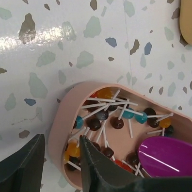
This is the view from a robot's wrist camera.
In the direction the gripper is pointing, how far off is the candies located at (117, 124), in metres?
0.046 m
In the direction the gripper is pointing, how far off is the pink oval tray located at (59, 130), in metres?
0.015 m
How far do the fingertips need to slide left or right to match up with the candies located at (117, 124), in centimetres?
6.0 cm right
